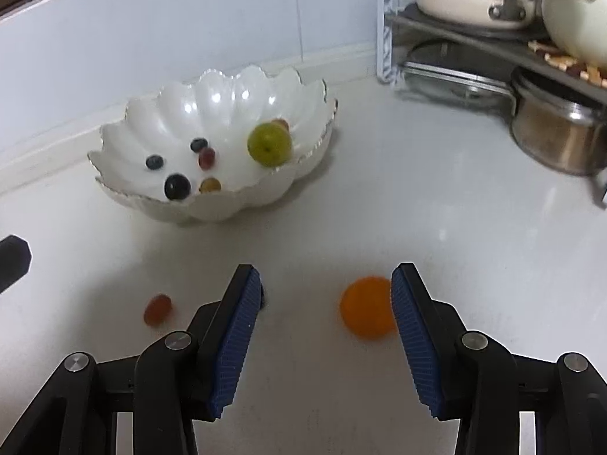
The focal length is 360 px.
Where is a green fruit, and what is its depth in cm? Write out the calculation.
Position in the image: (269, 142)
Edge pixels: (250, 134), (290, 154)
Apparent size = √((290 − 250)² + (154 − 134)²) = 45 px
True size ≈ 4.9 cm
Depth = focal length × true size / apparent size = 360 × 4.9 / 45 = 39.2 cm
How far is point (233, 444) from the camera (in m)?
0.174
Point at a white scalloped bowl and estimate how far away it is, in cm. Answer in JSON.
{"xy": [218, 108], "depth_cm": 47.7}
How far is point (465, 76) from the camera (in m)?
0.433
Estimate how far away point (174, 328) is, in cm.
24.5
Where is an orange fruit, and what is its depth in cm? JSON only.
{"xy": [366, 315], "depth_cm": 22.3}
